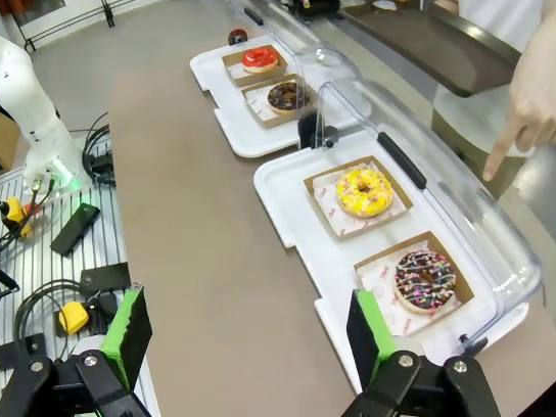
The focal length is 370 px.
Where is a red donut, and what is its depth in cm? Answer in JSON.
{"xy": [262, 59], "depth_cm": 89.9}
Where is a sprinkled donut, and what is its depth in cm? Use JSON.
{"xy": [425, 277], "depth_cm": 47.1}
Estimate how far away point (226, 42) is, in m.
1.053
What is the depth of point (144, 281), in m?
0.593
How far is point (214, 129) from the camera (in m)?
0.804
